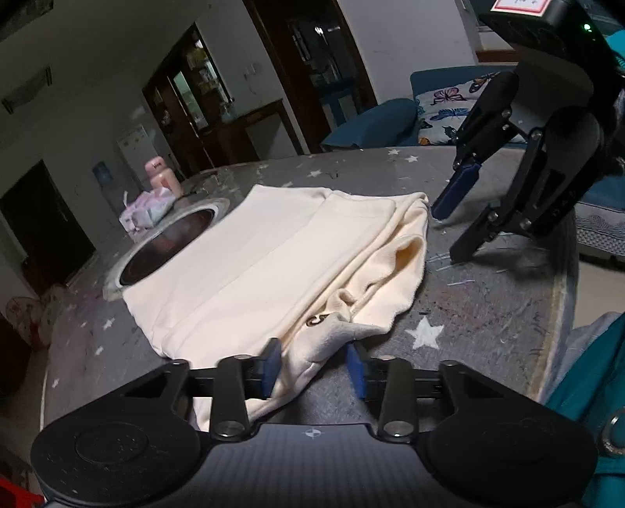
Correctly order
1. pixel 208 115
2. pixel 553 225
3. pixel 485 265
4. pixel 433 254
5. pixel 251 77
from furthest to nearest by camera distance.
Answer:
1. pixel 208 115
2. pixel 251 77
3. pixel 433 254
4. pixel 485 265
5. pixel 553 225

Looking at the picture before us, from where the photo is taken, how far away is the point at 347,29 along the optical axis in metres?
1.47

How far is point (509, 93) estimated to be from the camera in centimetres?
14.8

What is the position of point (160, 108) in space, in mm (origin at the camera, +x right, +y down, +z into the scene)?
(-2482, -2689, 3637)

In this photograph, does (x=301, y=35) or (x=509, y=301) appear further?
(x=301, y=35)

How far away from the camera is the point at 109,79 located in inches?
119.18

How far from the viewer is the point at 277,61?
6.608 ft

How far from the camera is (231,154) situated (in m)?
2.14

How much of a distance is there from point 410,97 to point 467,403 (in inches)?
81.18

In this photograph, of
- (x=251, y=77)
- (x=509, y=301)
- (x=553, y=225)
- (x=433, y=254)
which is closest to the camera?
(x=553, y=225)

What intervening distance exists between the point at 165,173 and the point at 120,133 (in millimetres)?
4301

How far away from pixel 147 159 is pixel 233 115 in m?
2.06

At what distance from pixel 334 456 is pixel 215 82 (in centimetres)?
375.2

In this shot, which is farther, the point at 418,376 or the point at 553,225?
the point at 553,225

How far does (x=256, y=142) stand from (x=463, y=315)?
3.25 m

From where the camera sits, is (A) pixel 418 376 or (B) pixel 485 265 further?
(B) pixel 485 265

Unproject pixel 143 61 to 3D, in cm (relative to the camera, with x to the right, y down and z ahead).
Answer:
(-267.7, -332.4, 300.6)

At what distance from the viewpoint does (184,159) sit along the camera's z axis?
4041mm

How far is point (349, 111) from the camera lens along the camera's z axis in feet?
10.06

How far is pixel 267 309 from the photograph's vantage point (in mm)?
206

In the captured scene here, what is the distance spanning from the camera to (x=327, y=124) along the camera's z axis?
8.473 ft

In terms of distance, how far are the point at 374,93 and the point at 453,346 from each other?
2.13 meters

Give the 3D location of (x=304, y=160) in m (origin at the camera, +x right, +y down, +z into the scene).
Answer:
(-0.021, -0.238, 0.570)
